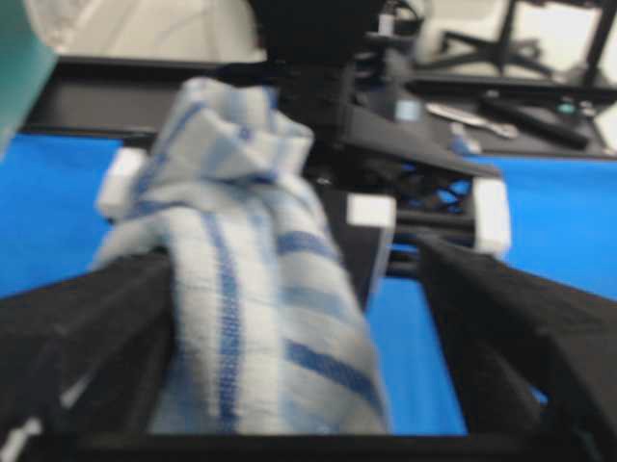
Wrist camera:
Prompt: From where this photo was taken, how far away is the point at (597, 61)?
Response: about 79.3 cm

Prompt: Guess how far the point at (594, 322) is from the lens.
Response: about 9.3 cm

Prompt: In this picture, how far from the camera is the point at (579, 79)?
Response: about 81.2 cm

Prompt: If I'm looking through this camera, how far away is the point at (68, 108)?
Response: about 77.3 cm

